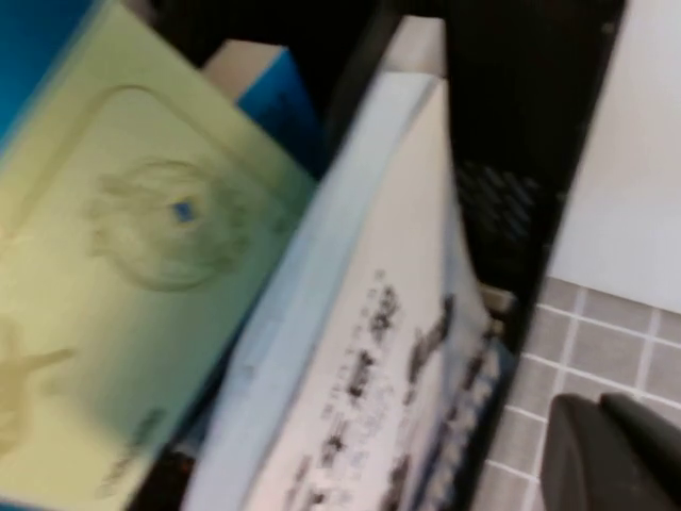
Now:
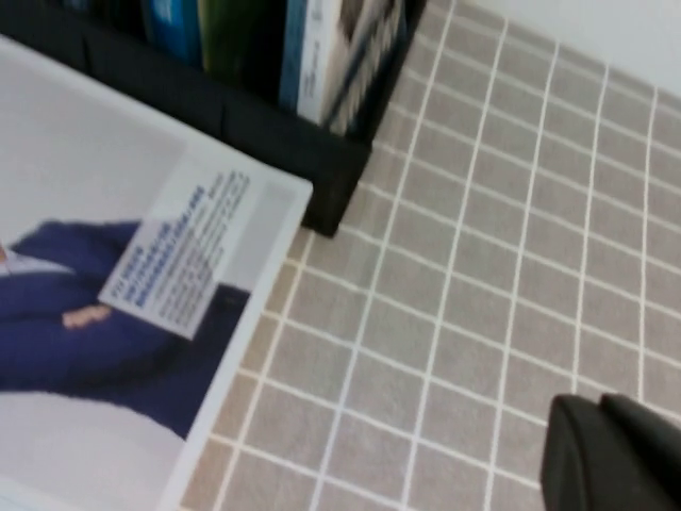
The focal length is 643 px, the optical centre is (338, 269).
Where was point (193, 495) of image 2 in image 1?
out of view
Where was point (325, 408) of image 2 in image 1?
out of view
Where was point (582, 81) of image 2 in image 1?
out of view
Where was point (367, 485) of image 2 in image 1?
out of view
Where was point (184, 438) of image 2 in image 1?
out of view
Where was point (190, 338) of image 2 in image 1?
out of view
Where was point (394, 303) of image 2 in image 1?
out of view
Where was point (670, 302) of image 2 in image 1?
out of view
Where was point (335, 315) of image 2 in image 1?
out of view
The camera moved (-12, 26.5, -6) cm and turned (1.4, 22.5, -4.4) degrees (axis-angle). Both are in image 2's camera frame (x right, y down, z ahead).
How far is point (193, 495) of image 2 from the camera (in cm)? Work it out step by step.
In image 1: out of view, so can't triangulate
Estimated depth ≈ 34.6 cm
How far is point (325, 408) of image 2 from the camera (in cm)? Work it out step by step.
In image 1: out of view, so can't triangulate
Estimated depth ≈ 38.6 cm
